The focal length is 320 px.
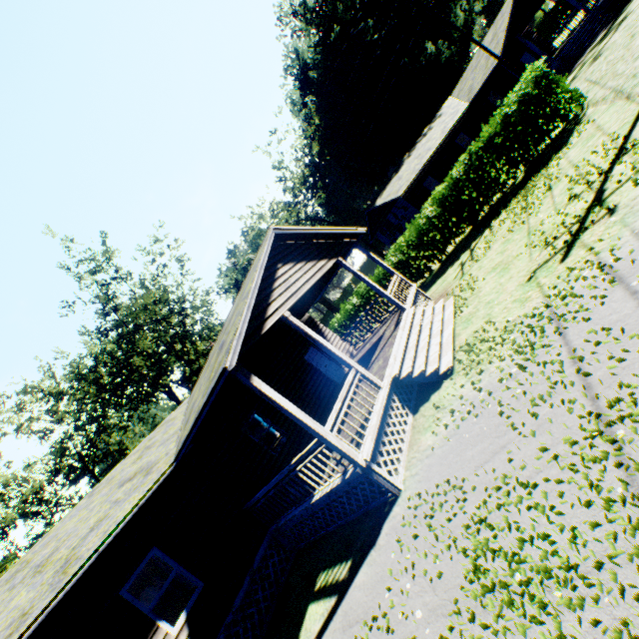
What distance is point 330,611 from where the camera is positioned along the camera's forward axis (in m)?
6.24

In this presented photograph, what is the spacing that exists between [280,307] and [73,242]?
34735 mm

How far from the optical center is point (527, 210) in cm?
1128

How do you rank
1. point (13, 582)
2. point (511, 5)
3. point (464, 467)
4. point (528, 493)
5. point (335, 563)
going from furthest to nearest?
1. point (511, 5)
2. point (13, 582)
3. point (335, 563)
4. point (464, 467)
5. point (528, 493)

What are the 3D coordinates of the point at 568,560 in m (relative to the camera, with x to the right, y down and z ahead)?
(2.55, 2.47, 3.27)

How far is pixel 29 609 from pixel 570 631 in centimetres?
890

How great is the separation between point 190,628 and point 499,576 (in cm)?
751

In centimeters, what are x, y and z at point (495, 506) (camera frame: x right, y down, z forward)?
(243, 258, 440)

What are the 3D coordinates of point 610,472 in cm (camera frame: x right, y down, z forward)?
(317, 167, 347)

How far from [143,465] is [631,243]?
43.8 ft

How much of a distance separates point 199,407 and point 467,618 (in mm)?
5989

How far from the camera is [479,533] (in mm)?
4426

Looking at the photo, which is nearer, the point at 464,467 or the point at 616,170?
the point at 464,467

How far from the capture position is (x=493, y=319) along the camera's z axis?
26.8 feet

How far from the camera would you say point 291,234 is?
37.0 feet

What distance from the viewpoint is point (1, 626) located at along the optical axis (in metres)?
6.32

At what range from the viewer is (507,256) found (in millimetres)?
10133

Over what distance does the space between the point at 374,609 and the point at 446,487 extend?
227 cm

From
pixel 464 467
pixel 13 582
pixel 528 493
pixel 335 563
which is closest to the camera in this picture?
pixel 528 493

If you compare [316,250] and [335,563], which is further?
[316,250]

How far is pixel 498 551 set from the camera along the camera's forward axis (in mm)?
3969

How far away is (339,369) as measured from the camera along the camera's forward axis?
16.1 meters

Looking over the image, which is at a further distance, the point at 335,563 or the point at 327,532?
the point at 327,532
